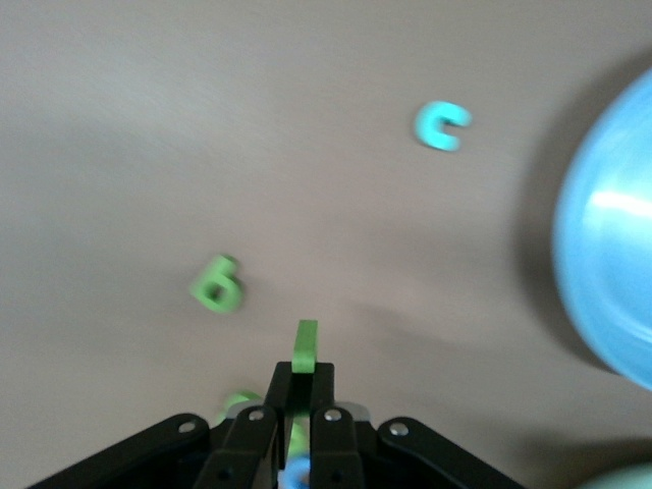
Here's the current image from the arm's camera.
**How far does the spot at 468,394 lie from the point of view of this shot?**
25.1 cm

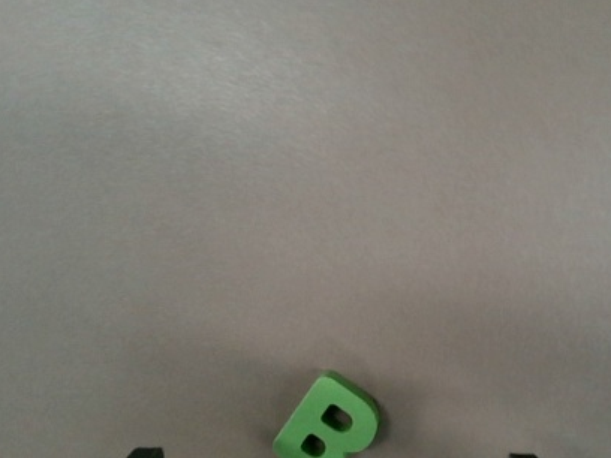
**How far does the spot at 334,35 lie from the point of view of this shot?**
17.9 cm

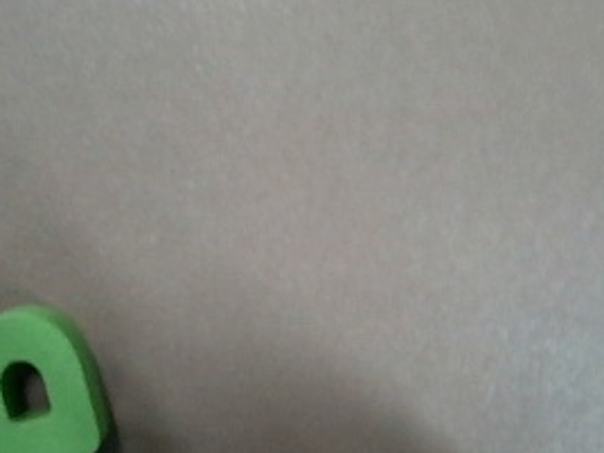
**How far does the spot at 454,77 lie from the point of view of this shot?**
13.5 cm

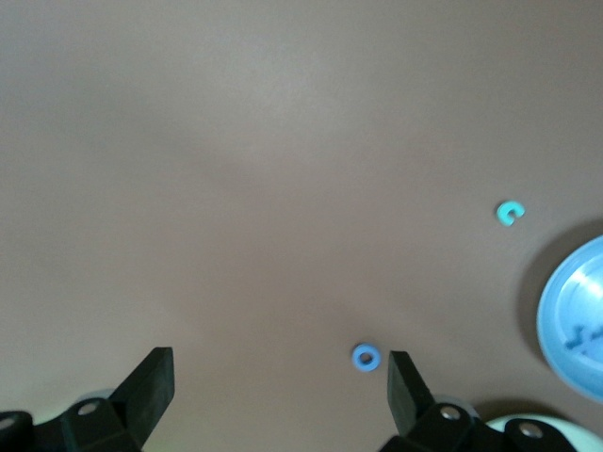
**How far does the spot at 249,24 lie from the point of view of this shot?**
42.3 cm

